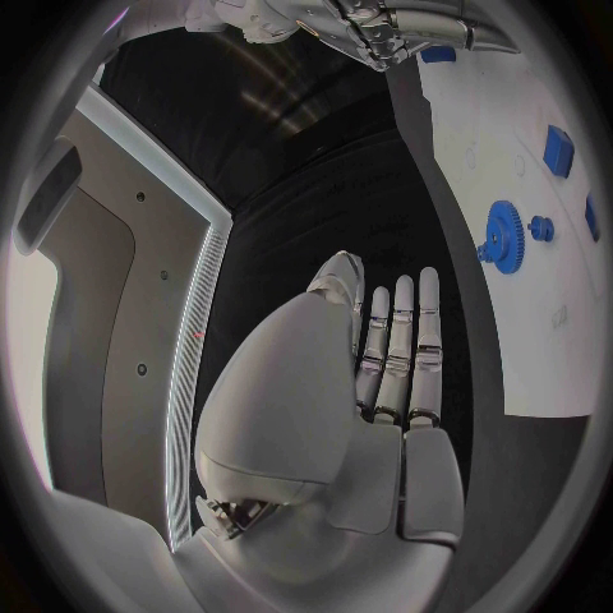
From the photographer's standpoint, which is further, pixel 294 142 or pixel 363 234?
pixel 294 142

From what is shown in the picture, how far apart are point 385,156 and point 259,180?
1087 mm

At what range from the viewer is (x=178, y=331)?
3.919ft

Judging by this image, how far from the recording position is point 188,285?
1309 millimetres

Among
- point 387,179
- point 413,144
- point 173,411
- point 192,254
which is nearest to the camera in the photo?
point 413,144

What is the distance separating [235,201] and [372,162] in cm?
141.1

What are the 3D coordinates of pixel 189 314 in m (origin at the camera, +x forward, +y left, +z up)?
(1.290, 1.023, -0.059)

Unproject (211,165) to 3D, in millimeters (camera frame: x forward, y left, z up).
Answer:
(1239, 885, 1031)

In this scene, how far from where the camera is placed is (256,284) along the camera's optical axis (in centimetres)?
115.5

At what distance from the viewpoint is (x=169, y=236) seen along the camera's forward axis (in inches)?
44.38

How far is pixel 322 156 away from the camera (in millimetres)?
1102

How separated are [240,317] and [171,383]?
76.7cm

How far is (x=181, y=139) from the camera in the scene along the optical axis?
3.206ft

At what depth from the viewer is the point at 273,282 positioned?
105.2 centimetres

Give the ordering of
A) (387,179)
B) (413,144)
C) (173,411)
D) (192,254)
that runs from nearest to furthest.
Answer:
(413,144) → (387,179) → (173,411) → (192,254)

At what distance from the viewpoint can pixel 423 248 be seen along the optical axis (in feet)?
1.955

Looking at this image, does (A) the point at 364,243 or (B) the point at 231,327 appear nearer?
(A) the point at 364,243

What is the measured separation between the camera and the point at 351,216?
83.2 centimetres

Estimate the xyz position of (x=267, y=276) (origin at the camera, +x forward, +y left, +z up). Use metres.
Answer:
(1.105, 0.265, 0.155)

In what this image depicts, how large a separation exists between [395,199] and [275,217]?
2.800 feet

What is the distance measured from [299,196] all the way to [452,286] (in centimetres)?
102.8

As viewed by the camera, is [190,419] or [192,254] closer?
[190,419]

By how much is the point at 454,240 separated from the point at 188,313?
5.492ft
